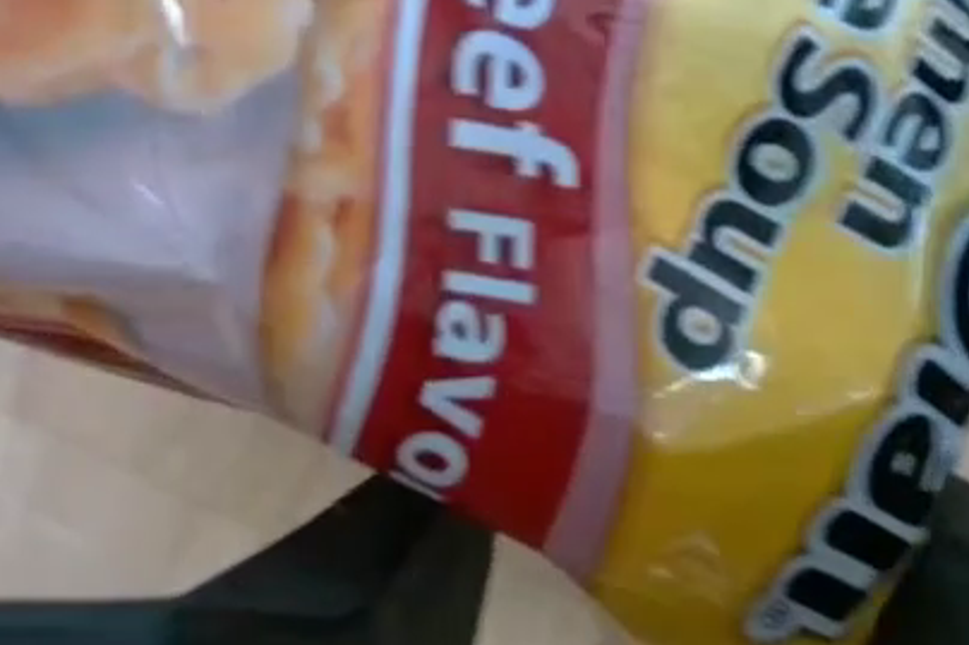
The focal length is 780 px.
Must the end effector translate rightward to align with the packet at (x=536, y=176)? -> nope
